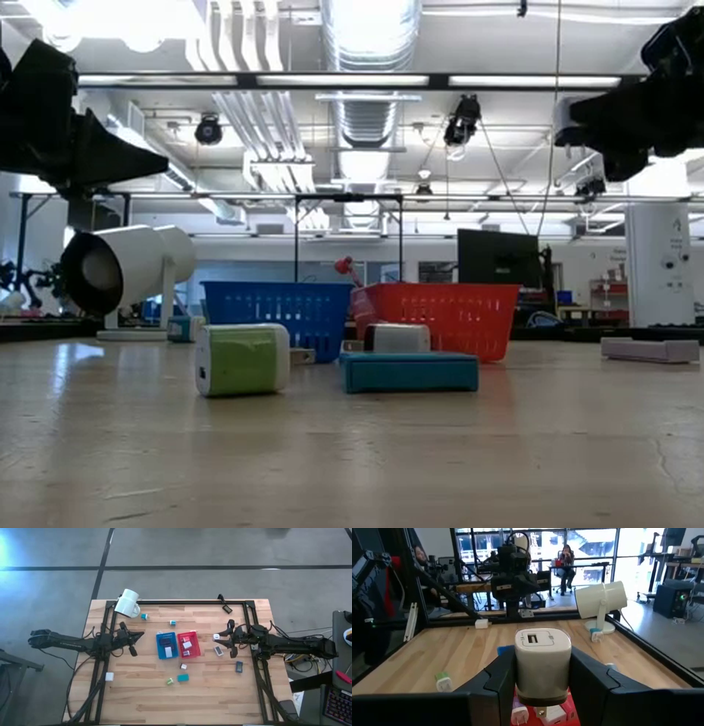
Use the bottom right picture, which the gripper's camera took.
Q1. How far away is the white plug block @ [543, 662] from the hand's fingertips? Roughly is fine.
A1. The distance separating the white plug block @ [543, 662] from the fingertips is 2 centimeters.

